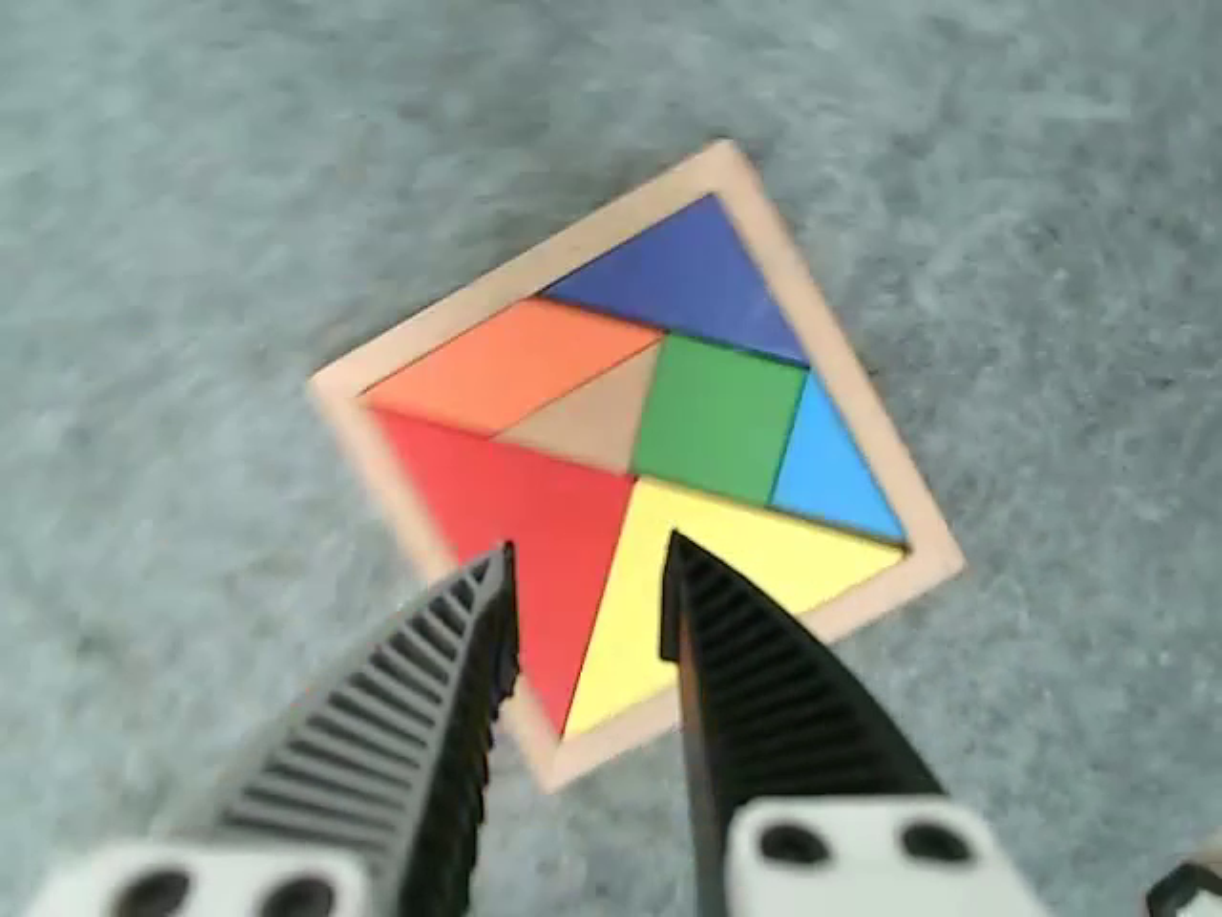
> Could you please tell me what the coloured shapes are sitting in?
A wooden frame
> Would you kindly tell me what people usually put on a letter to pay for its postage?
A stamp
> the green square at (718,419), width
(Unit: mm)
37 millimeters
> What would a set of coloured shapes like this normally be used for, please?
Solving shape puzzles
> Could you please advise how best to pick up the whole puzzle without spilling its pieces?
Hold it by its frame and keep it level as you lift.
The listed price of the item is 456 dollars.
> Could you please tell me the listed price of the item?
456 dollars
